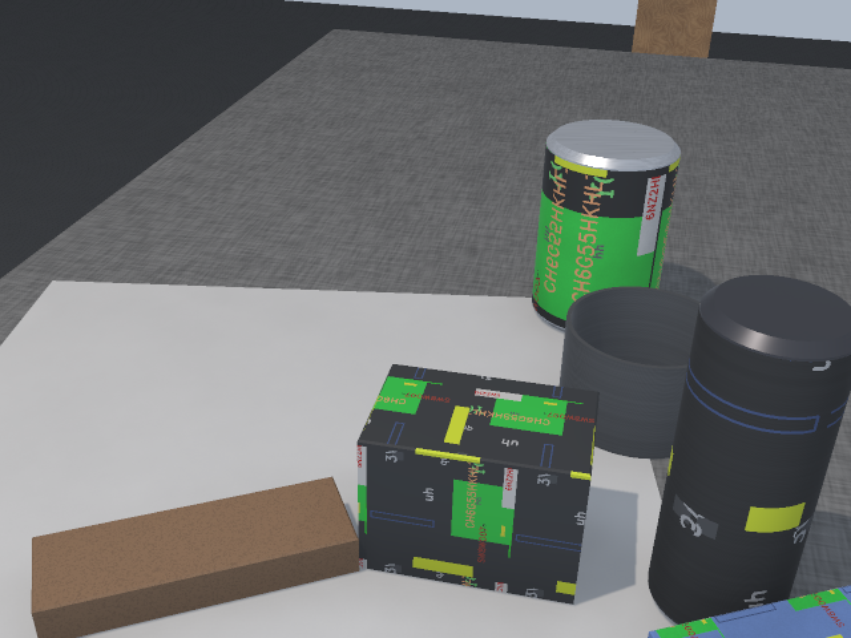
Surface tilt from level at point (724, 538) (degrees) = 90 degrees
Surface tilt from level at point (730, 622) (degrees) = 0 degrees
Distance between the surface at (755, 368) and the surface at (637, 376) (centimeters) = 13.7 cm
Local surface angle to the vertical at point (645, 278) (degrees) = 0 degrees
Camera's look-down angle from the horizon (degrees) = 30 degrees
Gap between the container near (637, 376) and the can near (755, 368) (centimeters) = 6.2 cm
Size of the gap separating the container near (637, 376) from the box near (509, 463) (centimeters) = 4.8 cm
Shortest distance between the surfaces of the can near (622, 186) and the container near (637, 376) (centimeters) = 2.8 cm
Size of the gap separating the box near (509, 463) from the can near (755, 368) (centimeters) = 2.8 cm
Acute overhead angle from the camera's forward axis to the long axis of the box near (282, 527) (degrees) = 70 degrees
